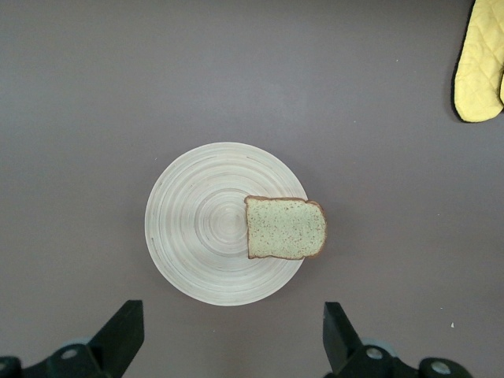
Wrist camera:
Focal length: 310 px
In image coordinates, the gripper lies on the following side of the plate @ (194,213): right.
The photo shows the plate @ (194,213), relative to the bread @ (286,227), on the left.
